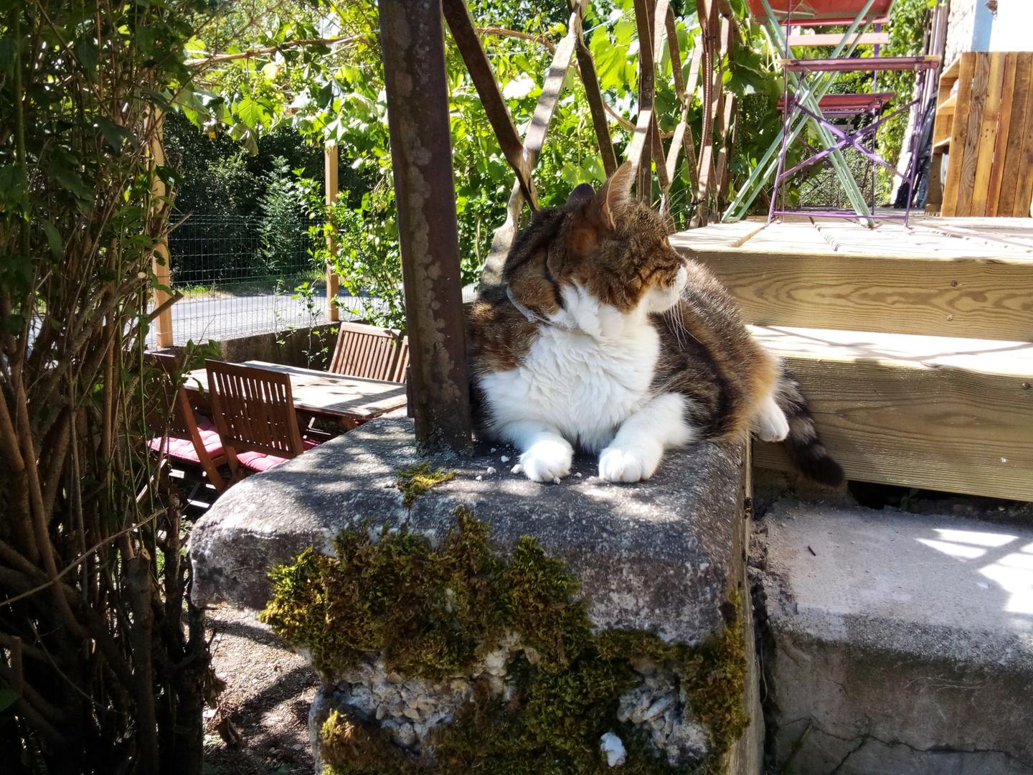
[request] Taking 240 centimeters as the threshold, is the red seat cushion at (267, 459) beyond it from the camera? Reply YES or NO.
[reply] YES
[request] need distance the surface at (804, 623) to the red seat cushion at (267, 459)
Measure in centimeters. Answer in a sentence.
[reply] distance from the surface at (804, 623) to the red seat cushion at (267, 459) is roughly 301.8 centimeters
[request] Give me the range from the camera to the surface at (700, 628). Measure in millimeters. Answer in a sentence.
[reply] The distance from the camera to the surface at (700, 628) is 1643 millimeters.
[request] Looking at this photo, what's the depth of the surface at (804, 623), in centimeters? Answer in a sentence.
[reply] From where the picture was taken, the surface at (804, 623) is about 197.4 centimeters away.
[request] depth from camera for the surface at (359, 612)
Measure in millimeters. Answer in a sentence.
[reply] The distance between the lens and the surface at (359, 612) is 1706 millimeters.
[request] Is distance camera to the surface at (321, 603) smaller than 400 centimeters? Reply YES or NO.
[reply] YES
